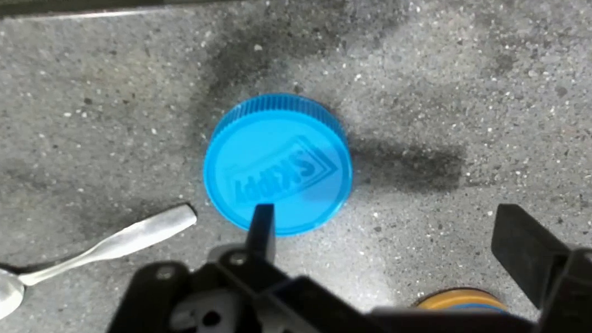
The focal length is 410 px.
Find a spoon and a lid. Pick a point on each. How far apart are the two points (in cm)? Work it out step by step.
Spoon: at (115, 247), depth: about 22.2 cm
Lid: at (279, 166), depth: about 18.9 cm
Offset across the image: about 10.2 cm
Depth offset = 22.2 - 18.9 = 3.3 cm
Straight-line distance = sqrt(offset across the image^2 + depth offset^2) = sqrt(10.2^2 + 3.3^2) = 10.7 cm
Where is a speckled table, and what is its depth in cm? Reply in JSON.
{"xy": [548, 111], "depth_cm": 20.4}
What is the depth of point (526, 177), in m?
0.22
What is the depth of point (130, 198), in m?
0.22
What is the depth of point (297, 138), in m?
0.18
